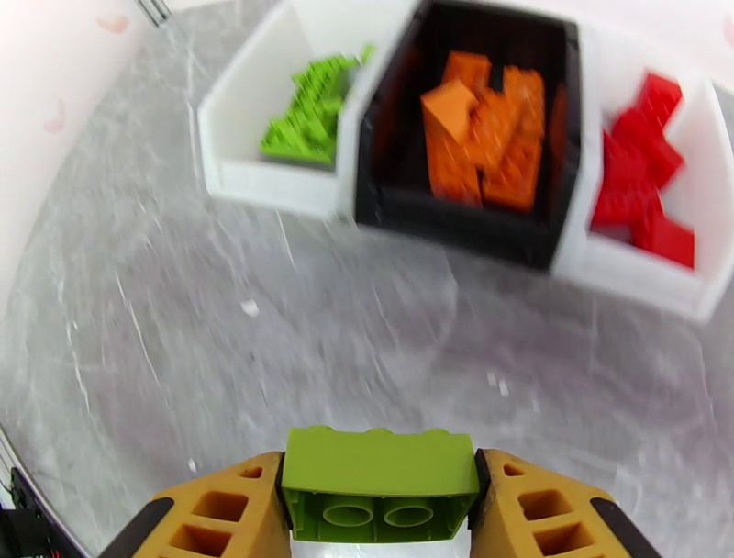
Measured in 3D, the distance from the green lego @ (379, 463) to the spot at (404, 295) is 17.1 cm.
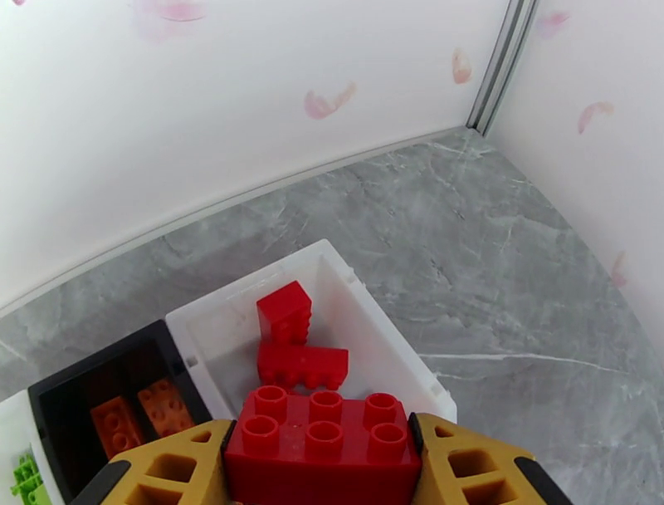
Measured in 3D, the distance from the spot at (351, 230) to the spot at (295, 143) is 12.0 cm.
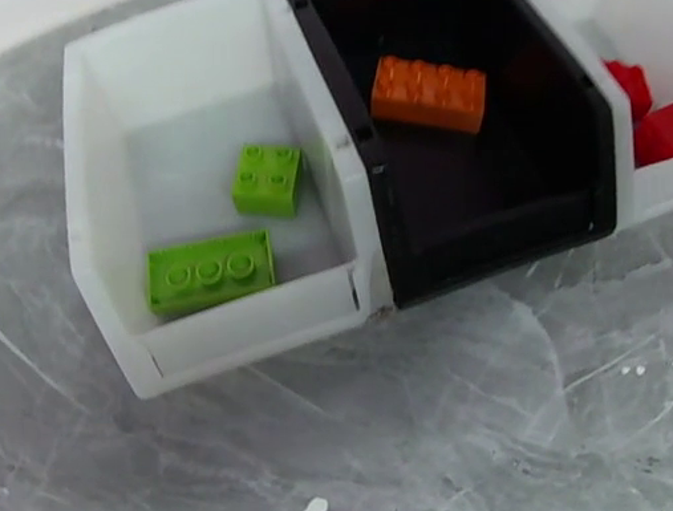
Measured in 3D, the distance from the spot at (247, 154) to the black bin @ (509, 238) is 13.7 cm.
